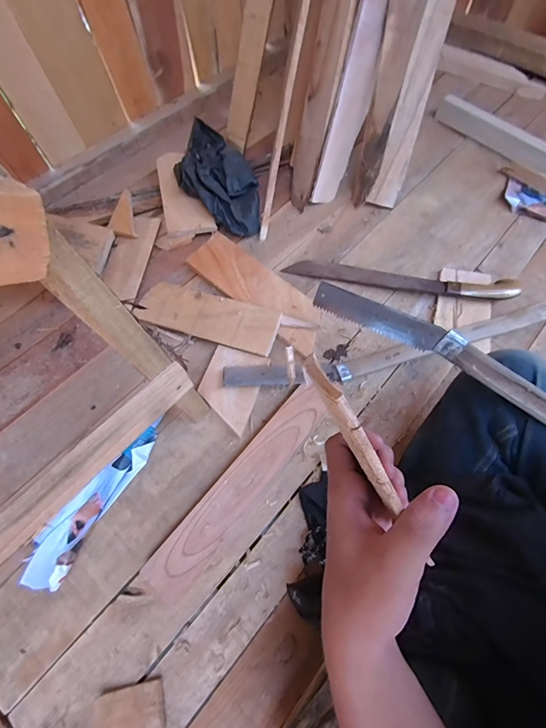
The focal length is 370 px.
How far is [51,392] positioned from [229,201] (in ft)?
1.522

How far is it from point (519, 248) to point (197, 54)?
0.853 meters

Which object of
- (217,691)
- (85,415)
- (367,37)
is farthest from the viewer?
(367,37)

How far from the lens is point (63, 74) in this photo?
0.696 meters

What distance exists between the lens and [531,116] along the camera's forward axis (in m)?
0.957

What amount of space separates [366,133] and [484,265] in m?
0.350

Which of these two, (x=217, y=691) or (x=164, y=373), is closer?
(x=164, y=373)

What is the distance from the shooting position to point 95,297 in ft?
0.906

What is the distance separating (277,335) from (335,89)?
1.495 ft

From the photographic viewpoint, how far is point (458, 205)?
31.31 inches

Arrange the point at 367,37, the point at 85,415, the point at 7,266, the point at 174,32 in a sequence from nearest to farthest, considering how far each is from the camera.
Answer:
the point at 7,266
the point at 85,415
the point at 367,37
the point at 174,32

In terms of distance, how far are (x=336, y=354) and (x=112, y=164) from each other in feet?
2.140

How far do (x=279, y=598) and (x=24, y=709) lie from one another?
12.52 inches

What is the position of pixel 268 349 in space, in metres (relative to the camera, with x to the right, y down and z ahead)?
(-0.007, -0.025, 0.615)

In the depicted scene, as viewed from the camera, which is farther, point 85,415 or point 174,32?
point 174,32

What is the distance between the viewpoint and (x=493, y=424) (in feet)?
1.398

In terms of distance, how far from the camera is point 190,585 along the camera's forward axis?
1.558 feet

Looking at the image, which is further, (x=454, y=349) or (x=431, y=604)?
(x=454, y=349)

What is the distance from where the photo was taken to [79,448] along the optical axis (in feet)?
1.209

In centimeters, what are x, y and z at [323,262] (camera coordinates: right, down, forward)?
(10.2, -20.4, 73.9)

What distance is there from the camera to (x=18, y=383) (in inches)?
23.48

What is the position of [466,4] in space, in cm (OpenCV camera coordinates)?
(56.1, -104.3, 106.4)

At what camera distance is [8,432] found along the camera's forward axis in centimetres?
56.2
